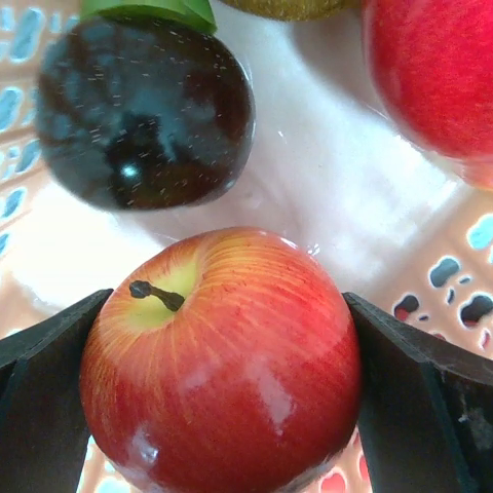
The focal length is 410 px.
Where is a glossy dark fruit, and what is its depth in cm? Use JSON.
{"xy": [146, 115], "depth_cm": 10.1}
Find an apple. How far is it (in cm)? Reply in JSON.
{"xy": [221, 372], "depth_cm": 8.8}
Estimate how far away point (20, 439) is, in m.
0.083
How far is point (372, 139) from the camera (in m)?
0.159
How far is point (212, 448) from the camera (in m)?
0.085
